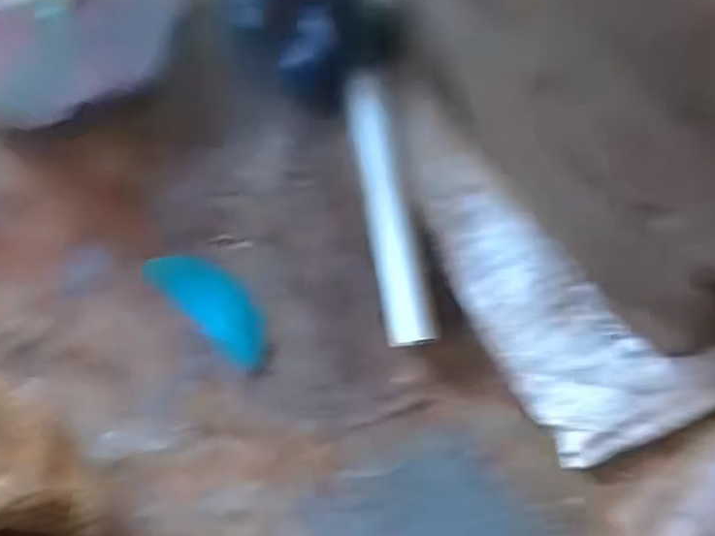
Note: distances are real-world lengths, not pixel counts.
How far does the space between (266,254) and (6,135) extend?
0.771 ft

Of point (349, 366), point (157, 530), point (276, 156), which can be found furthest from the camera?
point (276, 156)

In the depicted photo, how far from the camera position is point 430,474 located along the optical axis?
50.4cm

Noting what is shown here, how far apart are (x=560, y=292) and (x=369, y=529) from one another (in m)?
0.230

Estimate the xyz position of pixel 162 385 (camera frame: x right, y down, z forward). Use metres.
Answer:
(-0.146, 0.088, 0.524)

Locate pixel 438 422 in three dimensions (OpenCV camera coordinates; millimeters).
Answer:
(61, 115, 518)

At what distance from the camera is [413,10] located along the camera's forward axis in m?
0.588

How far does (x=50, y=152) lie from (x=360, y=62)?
0.877 ft

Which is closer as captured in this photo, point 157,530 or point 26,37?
point 157,530

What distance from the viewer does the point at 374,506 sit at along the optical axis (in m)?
0.496

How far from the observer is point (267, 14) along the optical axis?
1.965 feet

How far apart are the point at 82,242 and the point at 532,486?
395 mm

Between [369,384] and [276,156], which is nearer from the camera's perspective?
[369,384]

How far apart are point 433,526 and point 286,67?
38.5cm

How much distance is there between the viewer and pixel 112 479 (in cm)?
48.3

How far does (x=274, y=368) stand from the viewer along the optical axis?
1.753ft

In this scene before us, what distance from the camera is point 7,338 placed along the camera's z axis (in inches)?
20.79

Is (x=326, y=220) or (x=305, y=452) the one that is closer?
(x=305, y=452)

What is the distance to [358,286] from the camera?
55.5cm

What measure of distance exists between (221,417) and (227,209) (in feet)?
0.558

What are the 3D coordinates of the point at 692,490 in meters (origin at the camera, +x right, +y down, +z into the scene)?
(0.231, 0.154, 0.475)

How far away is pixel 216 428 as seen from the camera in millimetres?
515

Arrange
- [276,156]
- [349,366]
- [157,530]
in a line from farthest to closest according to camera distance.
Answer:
[276,156] > [349,366] > [157,530]
